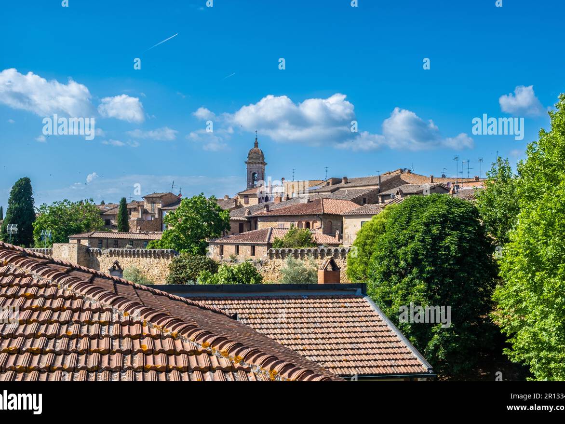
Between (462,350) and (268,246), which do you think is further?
(268,246)

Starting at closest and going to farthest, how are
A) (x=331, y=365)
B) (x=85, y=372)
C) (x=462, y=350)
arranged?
(x=85, y=372)
(x=331, y=365)
(x=462, y=350)

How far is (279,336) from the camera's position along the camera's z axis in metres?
11.7

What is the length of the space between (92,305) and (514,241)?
1738 centimetres

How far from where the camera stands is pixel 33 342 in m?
4.89

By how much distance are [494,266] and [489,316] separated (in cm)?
236

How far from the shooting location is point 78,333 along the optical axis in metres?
5.14

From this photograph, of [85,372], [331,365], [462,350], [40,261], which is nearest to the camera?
[85,372]

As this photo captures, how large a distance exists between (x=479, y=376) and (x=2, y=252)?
22112 mm

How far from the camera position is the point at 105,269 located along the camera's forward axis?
180 feet

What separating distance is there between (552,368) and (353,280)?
55.9 ft

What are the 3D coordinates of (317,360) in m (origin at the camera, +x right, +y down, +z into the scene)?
(0.69, 2.94, 10.80)

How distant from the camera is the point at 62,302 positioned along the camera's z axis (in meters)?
5.62

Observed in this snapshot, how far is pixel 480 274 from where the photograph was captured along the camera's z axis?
24.2 m

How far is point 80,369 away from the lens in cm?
462

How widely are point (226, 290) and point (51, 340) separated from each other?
8613mm

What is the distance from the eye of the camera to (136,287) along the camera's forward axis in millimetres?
8602

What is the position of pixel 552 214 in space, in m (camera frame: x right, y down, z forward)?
(8.56, 0.09, 17.27)

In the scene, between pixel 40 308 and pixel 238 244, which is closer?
pixel 40 308

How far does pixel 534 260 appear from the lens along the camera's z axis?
1747 cm

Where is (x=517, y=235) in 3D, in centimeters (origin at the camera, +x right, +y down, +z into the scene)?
(799, 79, 1852)

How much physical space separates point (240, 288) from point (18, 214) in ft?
198

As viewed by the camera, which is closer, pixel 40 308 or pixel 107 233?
pixel 40 308
